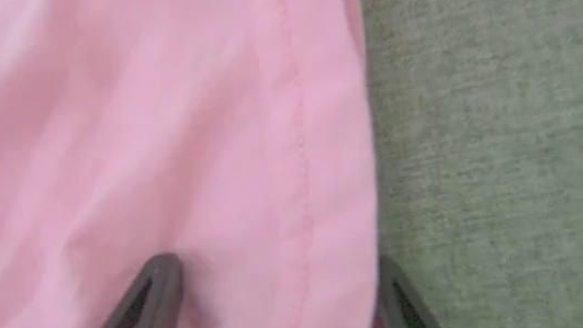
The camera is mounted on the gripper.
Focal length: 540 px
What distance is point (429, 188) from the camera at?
9.9 cm
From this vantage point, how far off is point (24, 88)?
11.1 cm
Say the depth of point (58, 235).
10.4 cm
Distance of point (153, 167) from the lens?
10.1 cm
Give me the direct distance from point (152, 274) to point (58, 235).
2.4 cm
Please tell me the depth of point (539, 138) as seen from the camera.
9.7 cm
